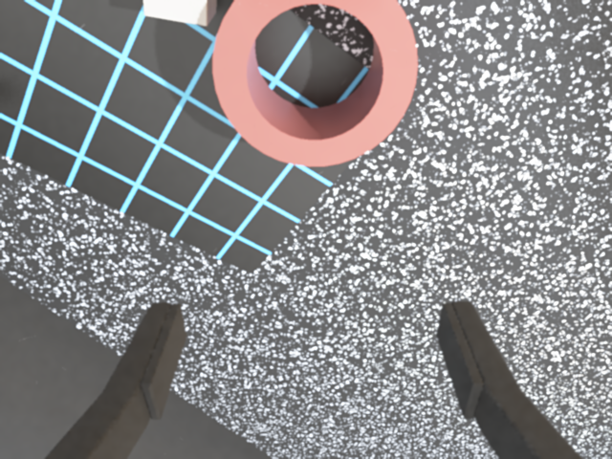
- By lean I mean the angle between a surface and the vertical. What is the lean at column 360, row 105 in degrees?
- 0 degrees
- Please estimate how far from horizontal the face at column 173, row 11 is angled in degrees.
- 0 degrees
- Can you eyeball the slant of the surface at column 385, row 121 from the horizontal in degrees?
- 0 degrees
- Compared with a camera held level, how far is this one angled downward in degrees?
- 51 degrees
